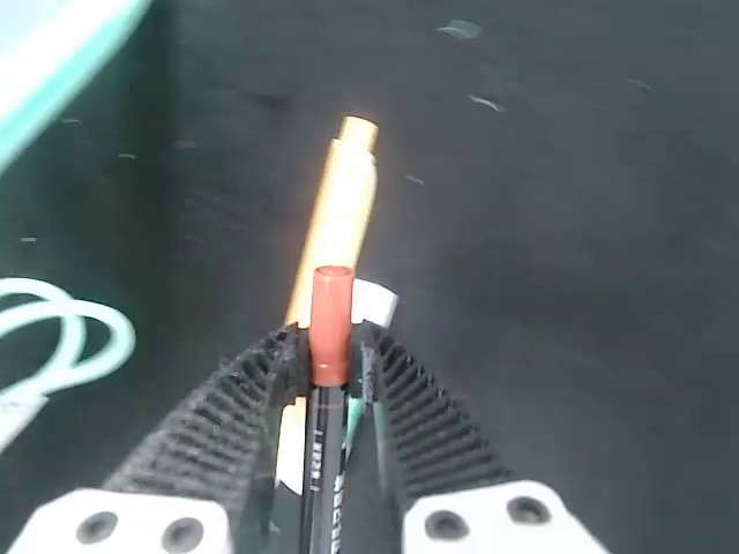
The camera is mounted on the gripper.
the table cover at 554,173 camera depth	0.214 meters
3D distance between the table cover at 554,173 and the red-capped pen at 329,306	0.131 meters
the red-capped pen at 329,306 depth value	0.129 meters
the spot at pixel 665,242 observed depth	0.219 meters
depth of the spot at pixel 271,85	0.204 meters
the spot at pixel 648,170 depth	0.218 meters
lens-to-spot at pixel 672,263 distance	0.220 meters
